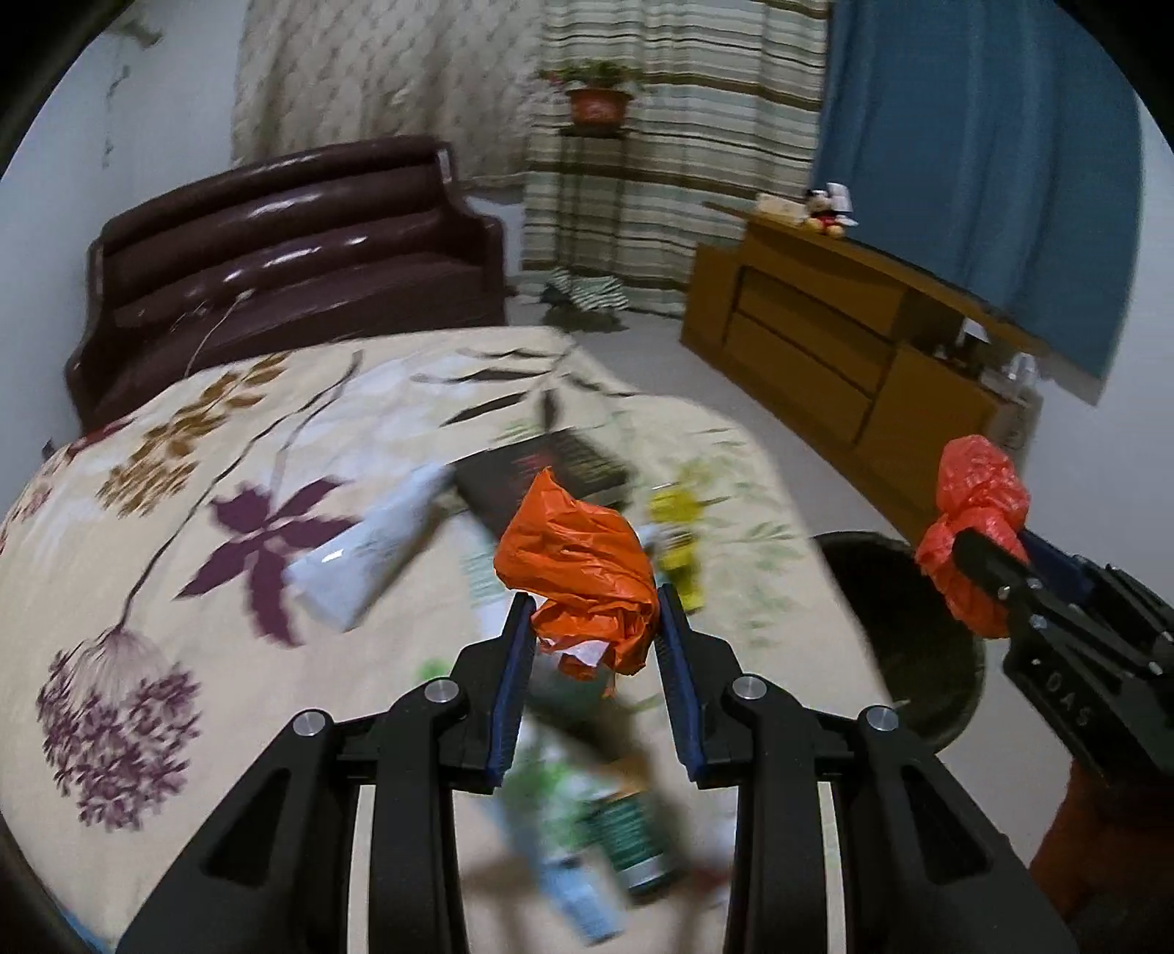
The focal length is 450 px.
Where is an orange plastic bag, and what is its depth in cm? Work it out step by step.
Pixel: (569, 551)
Edge pixels: (528, 491), (637, 671)
Span in pixels = sqrt((637 - 528)**2 + (671 - 491)**2) = 210 px
Real span ~ 5.5 cm
Depth = focal length * real span / span in pixels = 450 * 5.5 / 210 = 11.8 cm
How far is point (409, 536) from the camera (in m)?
0.215
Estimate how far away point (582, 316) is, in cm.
213.7
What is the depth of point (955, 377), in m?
0.846
